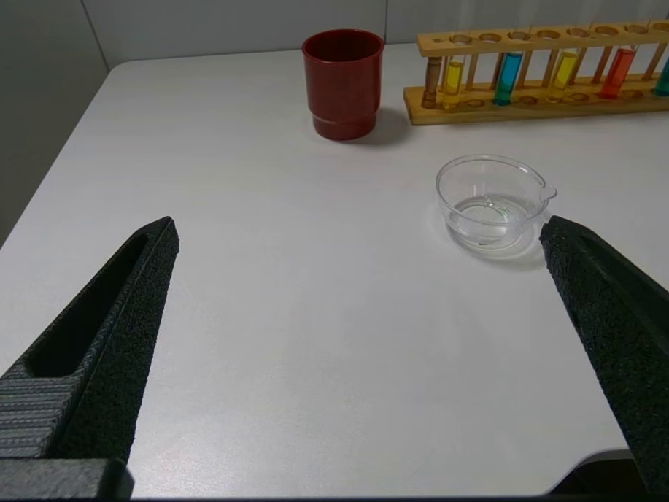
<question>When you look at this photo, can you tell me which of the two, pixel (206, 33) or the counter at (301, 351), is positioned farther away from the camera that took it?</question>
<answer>Pixel (206, 33).</answer>
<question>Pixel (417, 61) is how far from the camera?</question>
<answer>61.1 cm.</answer>
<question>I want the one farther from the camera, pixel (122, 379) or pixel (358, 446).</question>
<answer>Pixel (358, 446).</answer>
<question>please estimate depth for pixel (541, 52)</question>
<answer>60.8 cm.</answer>
